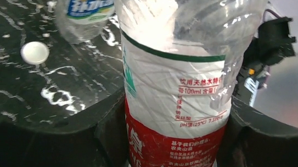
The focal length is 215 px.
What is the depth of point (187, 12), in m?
0.06
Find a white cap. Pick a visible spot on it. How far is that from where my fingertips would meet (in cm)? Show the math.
Where the fingertips would meet: pixel (172, 85), depth ≈ 14.9 cm
White cap: pixel (35, 52), depth ≈ 30.7 cm
Ahead = object depth − fingertip depth = 30.7 − 14.9 = 15.8 cm
Right of the fingertips ≈ -20.1 cm
Down from the fingertips ≈ -2.7 cm
Straight-line distance = √(ahead² + right² + down²) = √(15.8² + (-20.1)² + (-2.7)²) = 25.7 cm
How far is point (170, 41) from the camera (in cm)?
6.6
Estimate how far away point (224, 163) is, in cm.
10.2
